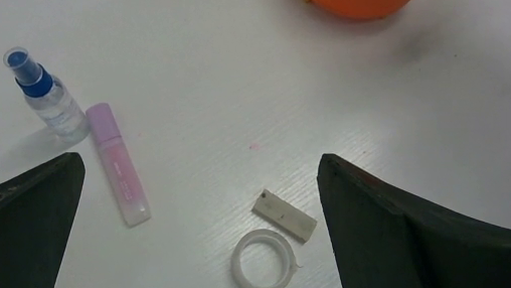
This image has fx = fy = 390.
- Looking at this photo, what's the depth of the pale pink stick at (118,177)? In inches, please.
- 13.9 inches.
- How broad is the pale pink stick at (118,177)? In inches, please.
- 1.0 inches.
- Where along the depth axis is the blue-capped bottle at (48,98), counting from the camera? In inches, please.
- 11.8 inches.
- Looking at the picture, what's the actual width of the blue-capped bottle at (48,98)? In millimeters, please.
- 31 millimeters.
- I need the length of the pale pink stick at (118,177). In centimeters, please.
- 12.0 centimeters.
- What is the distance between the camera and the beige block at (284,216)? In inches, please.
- 13.4 inches.
